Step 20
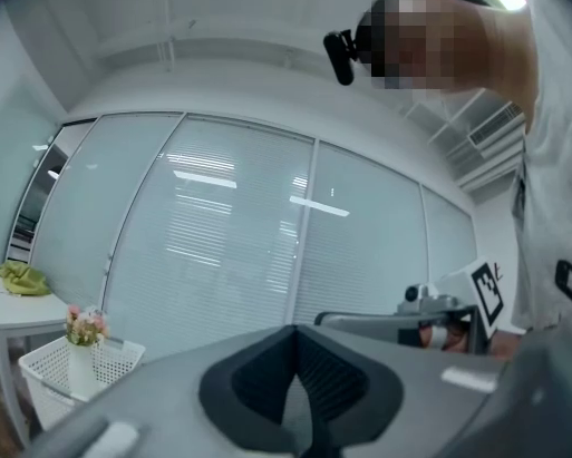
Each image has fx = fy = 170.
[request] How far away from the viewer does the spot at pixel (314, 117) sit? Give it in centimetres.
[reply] About 141.6 cm.
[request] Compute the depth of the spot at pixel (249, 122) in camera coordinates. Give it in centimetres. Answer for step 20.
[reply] About 125.9 cm.
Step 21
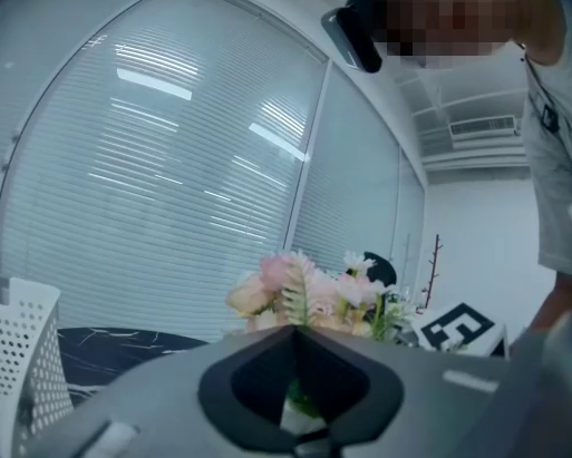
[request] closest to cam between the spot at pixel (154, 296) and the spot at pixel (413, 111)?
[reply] The spot at pixel (154, 296).
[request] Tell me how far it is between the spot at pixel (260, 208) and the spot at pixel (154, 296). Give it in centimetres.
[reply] About 50.5 cm.
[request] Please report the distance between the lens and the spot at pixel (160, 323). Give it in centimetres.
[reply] About 44.8 cm.
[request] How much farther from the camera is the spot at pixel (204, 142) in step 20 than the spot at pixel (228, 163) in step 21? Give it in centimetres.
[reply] 54.6 cm.
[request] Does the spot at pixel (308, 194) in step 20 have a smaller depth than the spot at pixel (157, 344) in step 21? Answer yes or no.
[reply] No.
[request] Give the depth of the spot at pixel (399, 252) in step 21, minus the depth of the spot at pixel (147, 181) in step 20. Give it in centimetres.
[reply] 57.5 cm.
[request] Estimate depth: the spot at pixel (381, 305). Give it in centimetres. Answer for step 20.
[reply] About 98.7 cm.
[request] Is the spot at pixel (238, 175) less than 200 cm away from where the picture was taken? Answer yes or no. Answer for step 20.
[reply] Yes.
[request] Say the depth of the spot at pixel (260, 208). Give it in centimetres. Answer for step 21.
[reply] About 67.2 cm.
